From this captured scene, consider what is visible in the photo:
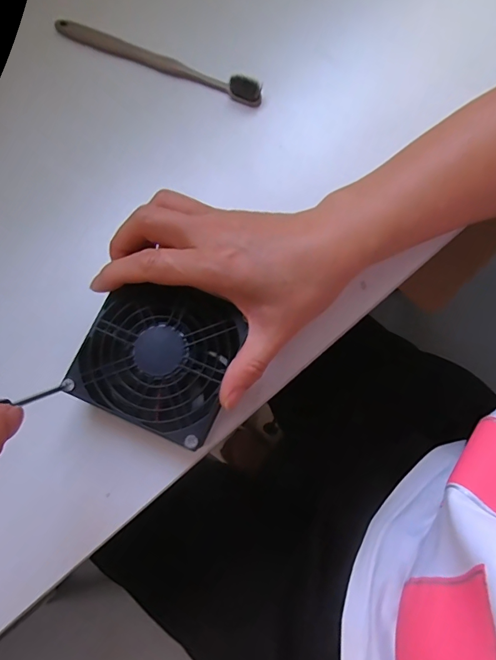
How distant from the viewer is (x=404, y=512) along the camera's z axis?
1.225ft

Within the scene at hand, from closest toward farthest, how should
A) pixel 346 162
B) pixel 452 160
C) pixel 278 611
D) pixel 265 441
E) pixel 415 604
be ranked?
pixel 415 604 → pixel 452 160 → pixel 278 611 → pixel 265 441 → pixel 346 162

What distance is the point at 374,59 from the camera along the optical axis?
2.212ft

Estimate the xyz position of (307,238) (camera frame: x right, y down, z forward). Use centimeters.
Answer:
(3.5, -5.3, 24.5)

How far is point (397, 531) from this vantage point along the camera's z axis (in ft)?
1.18

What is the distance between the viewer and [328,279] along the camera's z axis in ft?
0.80

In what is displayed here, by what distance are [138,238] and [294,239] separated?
0.09 m

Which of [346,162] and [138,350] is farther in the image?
[346,162]

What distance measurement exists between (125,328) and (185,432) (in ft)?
0.24

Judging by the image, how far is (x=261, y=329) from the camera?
25.1 cm

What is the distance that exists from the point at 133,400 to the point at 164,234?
10.1 centimetres

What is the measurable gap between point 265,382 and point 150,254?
0.11 m

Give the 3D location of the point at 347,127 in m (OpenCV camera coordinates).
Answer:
(0.181, -0.369, 0.775)

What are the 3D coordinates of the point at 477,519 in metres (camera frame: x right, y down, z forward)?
(0.115, 0.095, 0.205)

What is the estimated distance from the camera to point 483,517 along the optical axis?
0.678 feet

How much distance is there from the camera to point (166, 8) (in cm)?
57.4

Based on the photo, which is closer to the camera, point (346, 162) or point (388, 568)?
point (388, 568)

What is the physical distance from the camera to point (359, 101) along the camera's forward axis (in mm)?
736

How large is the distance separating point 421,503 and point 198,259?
0.30m

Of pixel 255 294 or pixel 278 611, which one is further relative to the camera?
pixel 278 611

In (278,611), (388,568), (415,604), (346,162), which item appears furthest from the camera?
(346,162)

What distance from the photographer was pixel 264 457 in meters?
0.51

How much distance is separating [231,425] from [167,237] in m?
0.13
